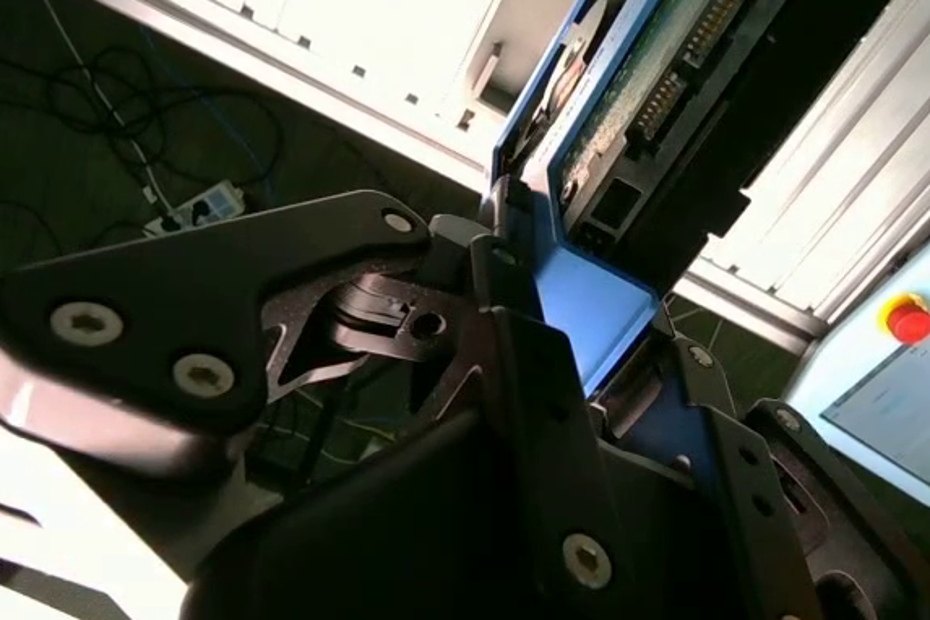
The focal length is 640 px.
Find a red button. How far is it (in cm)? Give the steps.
Pixel: (909, 320)
Opposite edges: (895, 337), (924, 308)
Size in pixels = √((924 − 895)² + (337 − 308)²) = 41 px
True size ≈ 2.8 cm
Depth = focal length × true size ÷ size in pixels = 640 × 2.8 ÷ 41 = 43.7 cm
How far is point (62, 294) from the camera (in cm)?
6.8
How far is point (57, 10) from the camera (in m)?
1.185
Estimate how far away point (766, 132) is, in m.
0.115
